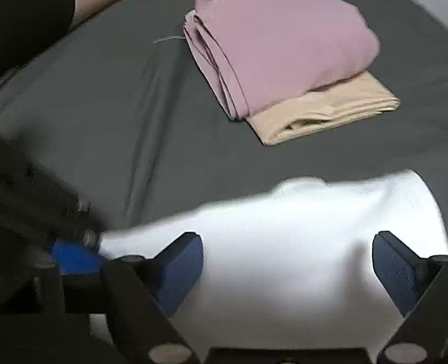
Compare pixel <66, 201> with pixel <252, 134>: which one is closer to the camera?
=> Pixel <66, 201>.
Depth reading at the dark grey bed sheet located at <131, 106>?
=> 34.3 cm.
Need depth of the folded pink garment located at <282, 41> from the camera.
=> 33.8 cm.
